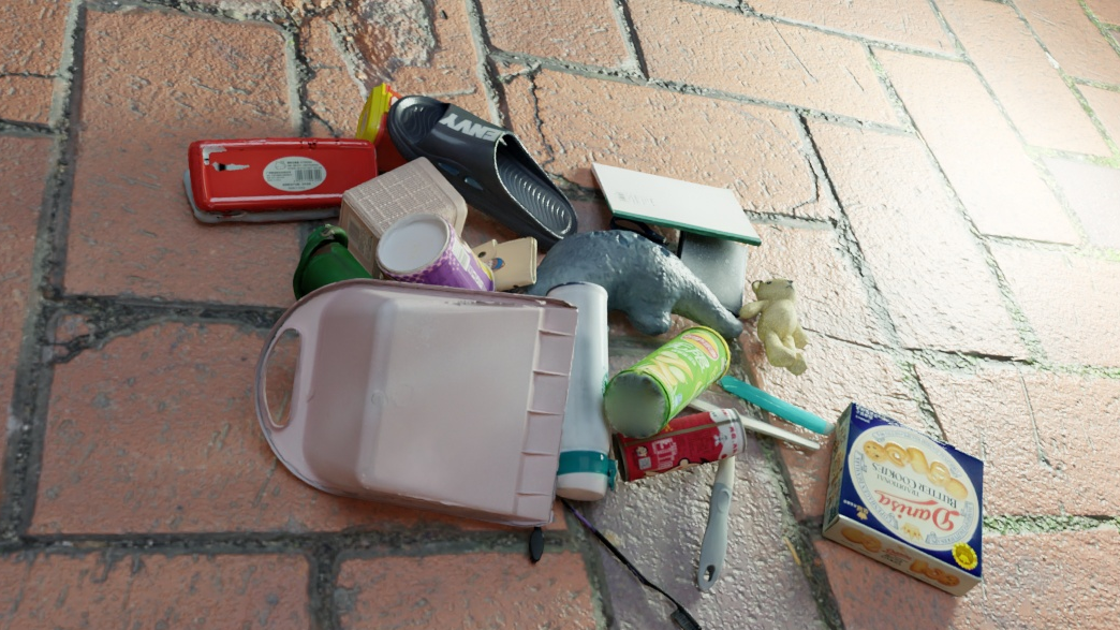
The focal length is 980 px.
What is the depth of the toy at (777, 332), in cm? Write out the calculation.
Opposite edges: (772, 278), (796, 375)
Actual size across the line of sight: about 12.4 cm
Size in the image = sqrt((796 - 772)^2 + (375 - 278)^2) = 100 px
Depth = focal length * actual size / size in the image = 980 * 12.4 / 100 = 121.5 cm
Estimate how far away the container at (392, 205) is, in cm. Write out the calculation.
Opposite edges: (350, 251), (461, 195)
Actual size across the line of sight: about 13.8 cm
Size in the image = sqrt((461 - 350)^2 + (251 - 195)^2) = 124 px
Depth = focal length * actual size / size in the image = 980 * 13.8 / 124 = 109.1 cm
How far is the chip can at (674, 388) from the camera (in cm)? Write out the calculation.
Opposite edges: (607, 422), (727, 344)
Actual size across the line of sight: about 15.3 cm
Size in the image = sqrt((727 - 607)^2 + (422 - 344)^2) = 143 px
Depth = focal length * actual size / size in the image = 980 * 15.3 / 143 = 104.9 cm
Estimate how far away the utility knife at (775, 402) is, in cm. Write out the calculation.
Opposite edges: (719, 380), (831, 431)
Actual size across the line of sight: about 14.7 cm
Size in the image = sqrt((831 - 719)^2 + (431 - 380)^2) = 123 px
Depth = focal length * actual size / size in the image = 980 * 14.7 / 123 = 117.1 cm
